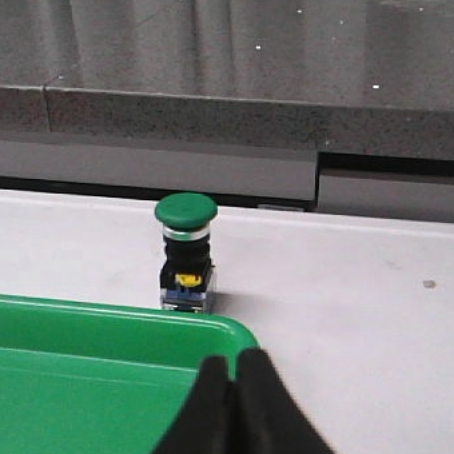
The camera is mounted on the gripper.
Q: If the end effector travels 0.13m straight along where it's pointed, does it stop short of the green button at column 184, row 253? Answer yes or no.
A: Yes
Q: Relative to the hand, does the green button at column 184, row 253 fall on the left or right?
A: To center on the green button at column 184, row 253, the arm must translate left.
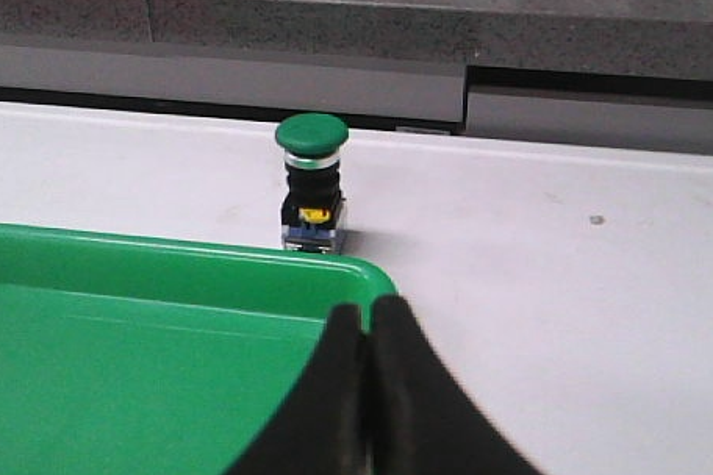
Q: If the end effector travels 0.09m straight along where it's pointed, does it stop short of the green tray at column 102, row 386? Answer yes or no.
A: Yes
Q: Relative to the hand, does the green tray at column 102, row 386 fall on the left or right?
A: To center on the green tray at column 102, row 386, the arm must translate left.
